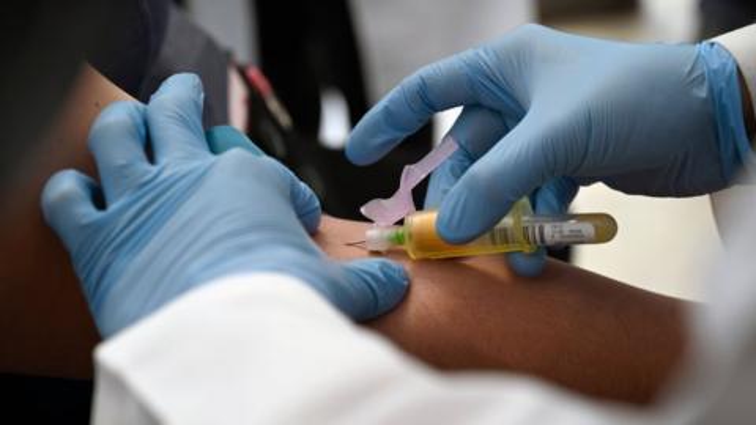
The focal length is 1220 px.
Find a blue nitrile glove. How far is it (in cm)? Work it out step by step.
Position in the image: (191, 216)
Endpoints: (52, 178), (405, 279)
Apparent size = √((405 - 52)² + (279 - 178)²) = 367 px
True size ≈ 14.5 cm
Distance = focal length · true size / apparent size = 1220 · 14.5 / 367 = 48.2 cm
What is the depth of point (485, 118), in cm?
59.4
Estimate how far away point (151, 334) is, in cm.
42.5
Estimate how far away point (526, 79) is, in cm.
57.9
